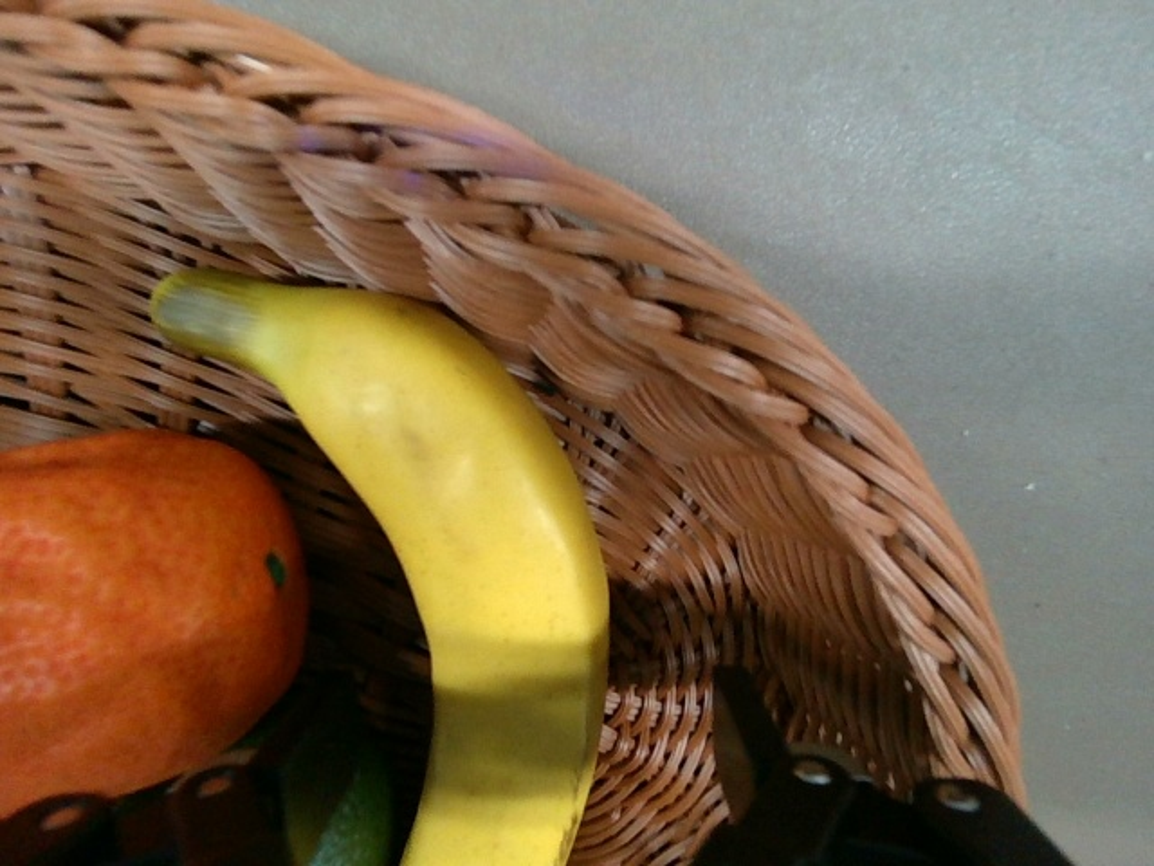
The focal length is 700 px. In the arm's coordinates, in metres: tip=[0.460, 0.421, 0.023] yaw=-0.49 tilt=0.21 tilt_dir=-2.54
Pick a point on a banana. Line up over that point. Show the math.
Banana: at (439, 441)
Spot straight below the gripper: (535, 689)
Error right in the image ≈ -0.012 m
Error up in the image ≈ 0.069 m
Image right, in the arm's axes = (cos(yaw), sin(yaw)) = (cos(-0.49), sin(-0.49)) = (0.882, -0.471)
Image up, in the arm's axes = (-sin(yaw), cos(yaw)) = (0.471, 0.882)
Move = error right · image right + error up · image up = -0.012 · (0.882, -0.471) + 0.069 · (0.471, 0.882) = (0.022, 0.067) m
New position = tip + move = (0.460, 0.421) + (0.022, 0.067) = (0.482, 0.488) m
Length of the move = √(0.022² + 0.067²) = 0.071 m
Lined up before the move (within 0.02 m)? 0.071 ≥ 0.02, so no
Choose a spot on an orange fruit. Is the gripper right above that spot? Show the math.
Orange fruit: at (154, 594)
Spot straight below the gripper: (535, 689)
Error right in the image ≈ -0.057 m
Error up in the image ≈ 0.047 m
Image right, in the arm's axes = (cos(yaw), sin(yaw)) = (cos(-0.49), sin(-0.49)) = (0.882, -0.471)
Image up, in the arm's axes = (-sin(yaw), cos(yaw)) = (0.471, 0.882)
Move = error right · image right + error up · image up = -0.057 · (0.882, -0.471) + 0.047 · (0.471, 0.882) = (-0.028, 0.068) m
New position = tip + move = (0.460, 0.421) + (-0.028, 0.068) = (0.432, 0.489) m
Length of the move = √((-0.028)² + 0.068²) = 0.074 m
Lined up (within 0.02 m)? 0.074 ≥ 0.02, so no
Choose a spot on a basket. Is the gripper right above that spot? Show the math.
Basket: at (783, 542)
Spot straight below the gripper: (535, 689)
Error right in the image ≈ 0.052 m
Error up in the image ≈ 0.045 m
Image right, in the arm's axes = (cos(yaw), sin(yaw)) = (cos(-0.49), sin(-0.49)) = (0.882, -0.471)
Image up, in the arm's axes = (-sin(yaw), cos(yaw)) = (0.471, 0.882)
Move = error right · image right + error up · image up = 0.052 · (0.882, -0.471) + 0.045 · (0.471, 0.882) = (0.067, 0.015) m
New position = tip + move = (0.460, 0.421) + (0.067, 0.015) = (0.527, 0.436) m
Length of the move = √(0.067² + 0.015²) = 0.069 m
Lined up (within 0.02 m)? 0.069 ≥ 0.02, so no
